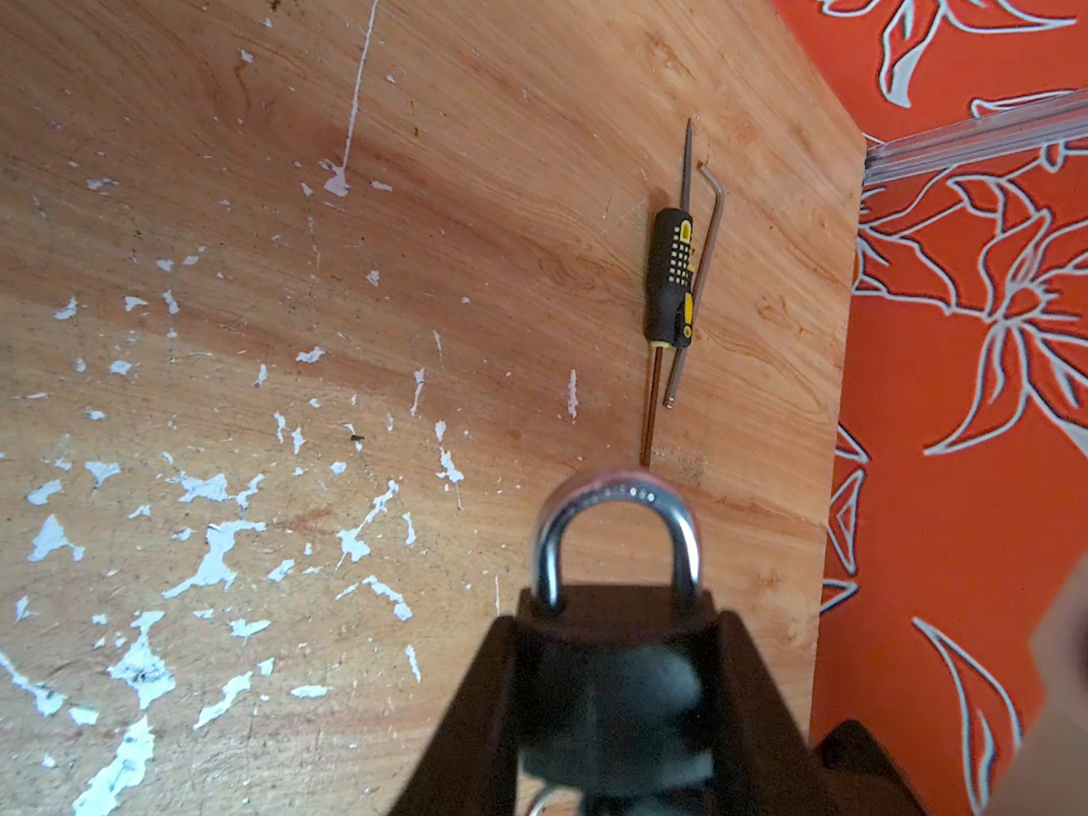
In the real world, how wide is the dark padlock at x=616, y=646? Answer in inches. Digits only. 1.2
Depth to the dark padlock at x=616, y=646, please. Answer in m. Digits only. 0.080
